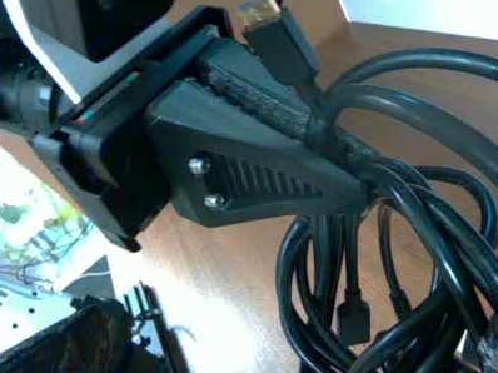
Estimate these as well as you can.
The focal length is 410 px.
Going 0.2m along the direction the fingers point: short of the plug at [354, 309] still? no
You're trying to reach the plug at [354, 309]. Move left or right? right
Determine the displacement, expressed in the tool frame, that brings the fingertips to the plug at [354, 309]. 0.023m right, then 0.046m down, then 0.063m forward
